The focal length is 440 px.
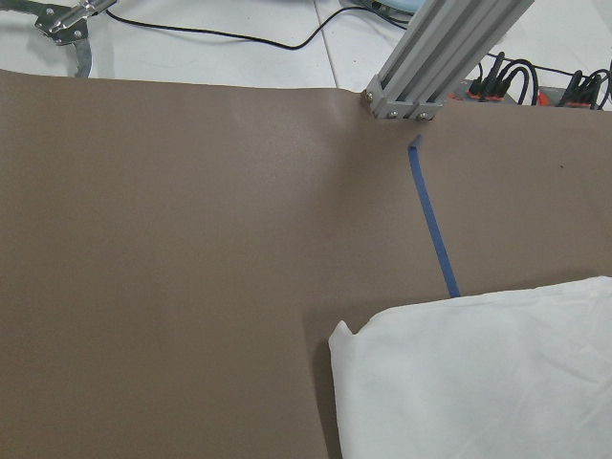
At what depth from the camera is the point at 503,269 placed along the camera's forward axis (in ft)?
1.275

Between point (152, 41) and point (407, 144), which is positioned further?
point (152, 41)

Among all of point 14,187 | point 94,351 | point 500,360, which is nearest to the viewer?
point 94,351

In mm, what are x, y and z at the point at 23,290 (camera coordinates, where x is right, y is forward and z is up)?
(-168, 263, -34)

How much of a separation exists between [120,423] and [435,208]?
0.289m

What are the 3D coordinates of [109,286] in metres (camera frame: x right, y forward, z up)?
(-0.124, 0.279, -0.034)

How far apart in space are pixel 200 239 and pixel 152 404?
10.9cm

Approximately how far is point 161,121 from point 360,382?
23.8 centimetres

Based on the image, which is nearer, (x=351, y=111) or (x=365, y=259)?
(x=365, y=259)

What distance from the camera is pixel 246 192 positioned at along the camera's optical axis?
336 millimetres

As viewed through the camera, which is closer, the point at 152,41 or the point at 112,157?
the point at 112,157

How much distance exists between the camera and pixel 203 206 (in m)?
0.321

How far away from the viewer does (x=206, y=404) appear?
0.270 meters

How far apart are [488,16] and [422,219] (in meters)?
0.160

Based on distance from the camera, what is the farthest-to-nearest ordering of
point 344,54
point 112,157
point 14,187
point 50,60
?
point 344,54 > point 50,60 > point 112,157 > point 14,187

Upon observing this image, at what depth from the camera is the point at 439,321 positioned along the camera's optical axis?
0.338 m

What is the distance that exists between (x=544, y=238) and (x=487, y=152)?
9.9cm

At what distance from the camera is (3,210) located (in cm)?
27.7

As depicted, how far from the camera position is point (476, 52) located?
350 millimetres

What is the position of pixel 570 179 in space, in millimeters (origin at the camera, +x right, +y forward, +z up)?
(276, 465, 55)

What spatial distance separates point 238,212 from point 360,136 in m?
0.138

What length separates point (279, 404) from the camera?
0.284m

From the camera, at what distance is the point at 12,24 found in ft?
1.470
